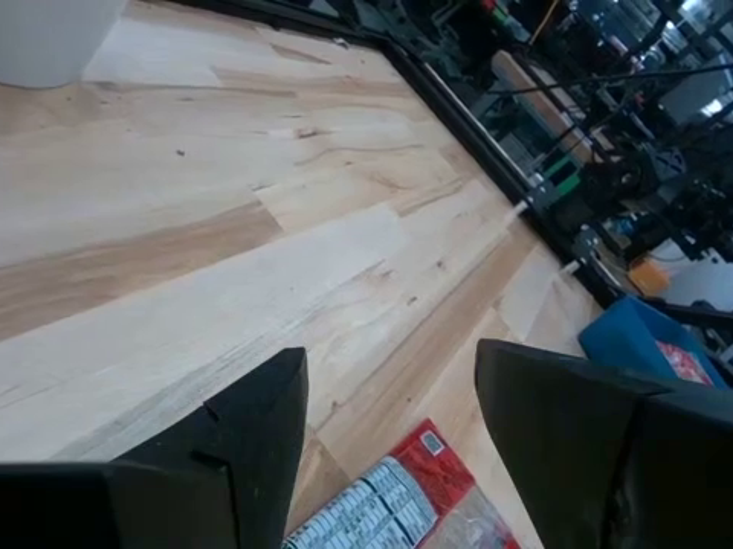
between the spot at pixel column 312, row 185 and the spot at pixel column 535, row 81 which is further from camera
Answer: The spot at pixel column 535, row 81
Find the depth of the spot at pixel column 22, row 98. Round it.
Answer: 9 inches
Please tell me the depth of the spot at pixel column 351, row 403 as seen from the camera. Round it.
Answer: 10 inches
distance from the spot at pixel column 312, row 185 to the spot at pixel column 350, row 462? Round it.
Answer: 7 inches
